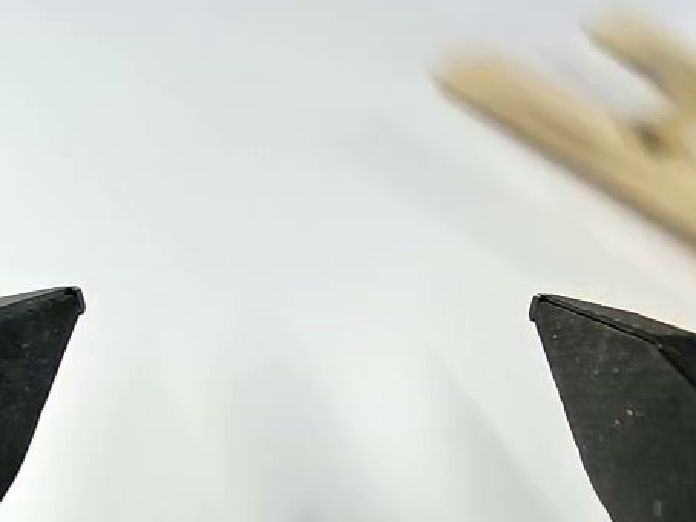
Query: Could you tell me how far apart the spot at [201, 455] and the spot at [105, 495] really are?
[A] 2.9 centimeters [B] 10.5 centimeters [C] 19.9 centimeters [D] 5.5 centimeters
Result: A
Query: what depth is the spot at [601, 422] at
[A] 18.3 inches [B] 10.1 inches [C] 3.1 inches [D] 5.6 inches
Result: C
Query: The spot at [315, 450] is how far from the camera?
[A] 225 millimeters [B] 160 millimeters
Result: B
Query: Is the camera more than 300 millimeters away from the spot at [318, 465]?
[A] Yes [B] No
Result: B
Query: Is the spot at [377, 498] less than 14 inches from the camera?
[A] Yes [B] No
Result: A
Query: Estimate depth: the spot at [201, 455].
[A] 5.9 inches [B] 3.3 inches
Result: A
